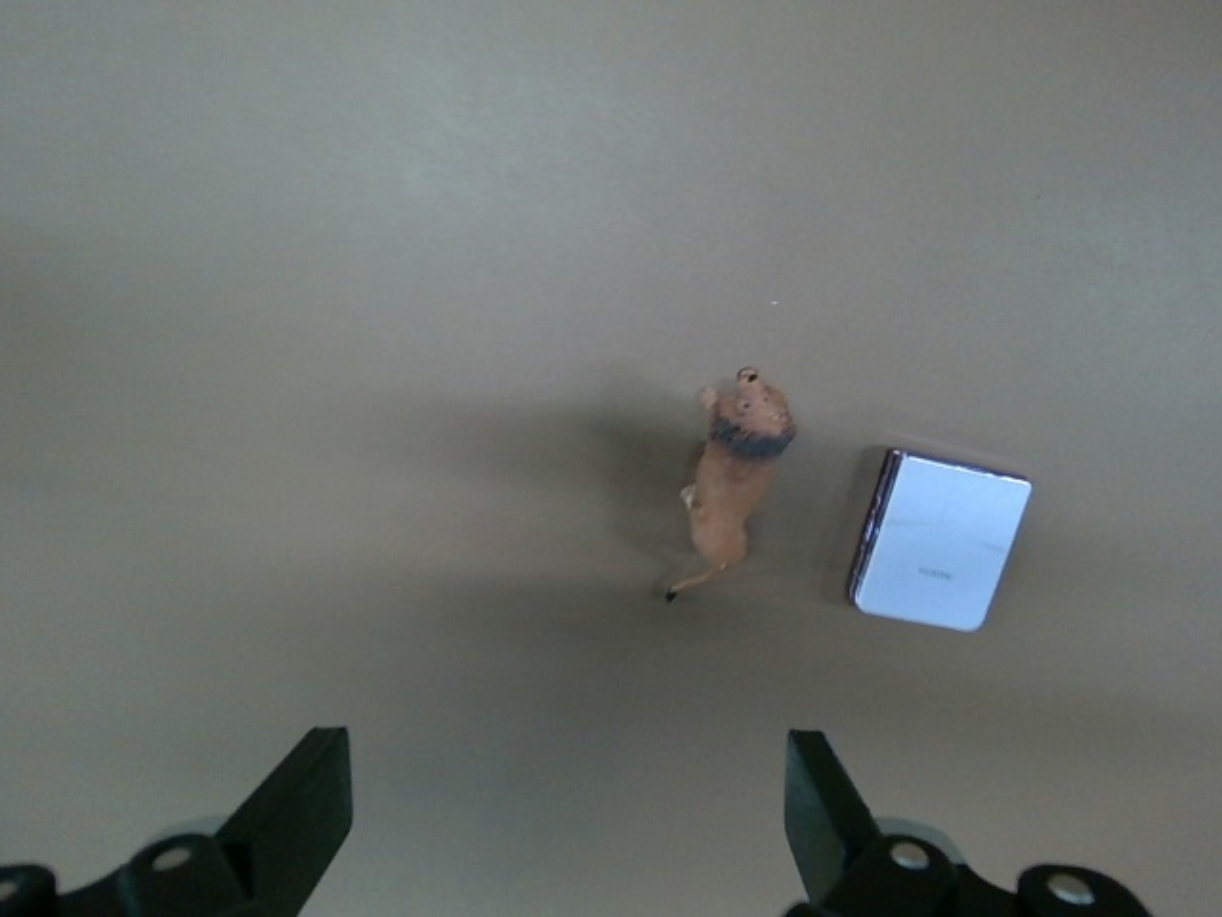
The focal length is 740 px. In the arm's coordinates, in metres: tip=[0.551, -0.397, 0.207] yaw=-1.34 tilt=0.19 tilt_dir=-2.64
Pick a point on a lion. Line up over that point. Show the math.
Lion: pixel (730, 480)
Spot straight below the gripper: (572, 475)
Error right in the image ≈ 0.069 m
Error up in the image ≈ 0.009 m
Image right, in the arm's axes = (cos(yaw), sin(yaw)) = (cos(-1.34), sin(-1.34)) = (0.229, -0.973)
Image up, in the arm's axes = (-sin(yaw), cos(yaw)) = (0.973, 0.229)
Move = error right × image right + error up × image up = 0.069 × (0.229, -0.973) + 0.009 × (0.973, 0.229) = (0.025, -0.065) m
Goal = tip + move = (0.551, -0.397) + (0.025, -0.065) = (0.576, -0.462) m
Length of the move = √(0.025² + (-0.065)²) = 0.070 m
Lined up already (within 0.02 m)? 0.070 ≥ 0.02, so no
